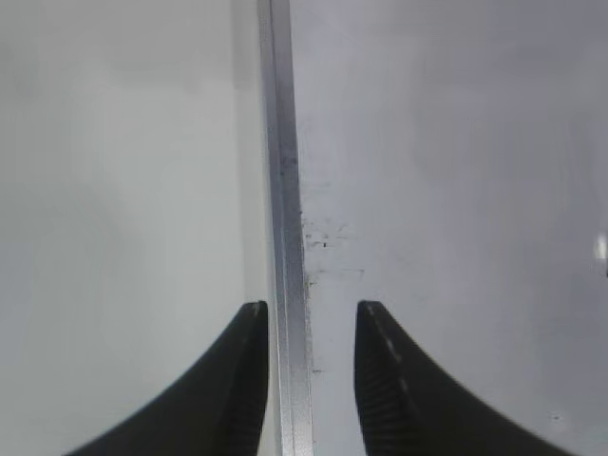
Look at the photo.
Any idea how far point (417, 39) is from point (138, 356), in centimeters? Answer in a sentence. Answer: A string stretched from point (417, 39) to point (138, 356) would measure 22.9 centimeters.
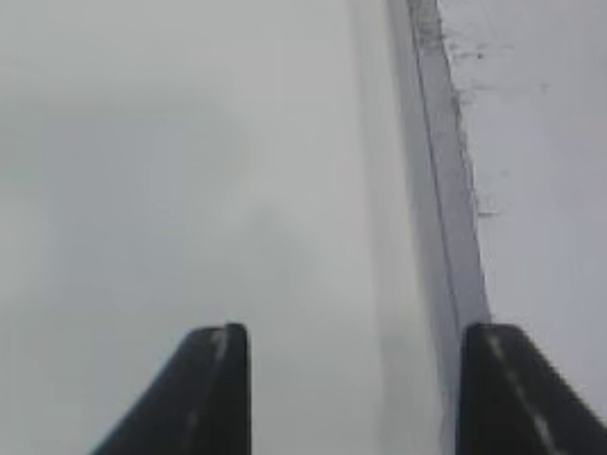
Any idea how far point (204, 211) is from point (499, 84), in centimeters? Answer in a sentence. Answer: A string stretched from point (204, 211) to point (499, 84) would measure 11.2 centimeters.
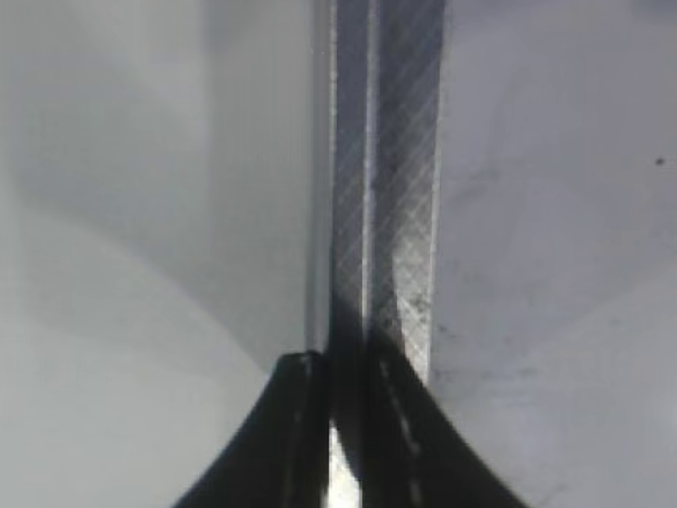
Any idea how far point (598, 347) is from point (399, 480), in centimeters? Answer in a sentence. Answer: A string stretched from point (598, 347) to point (399, 480) would measure 4.3 centimeters.
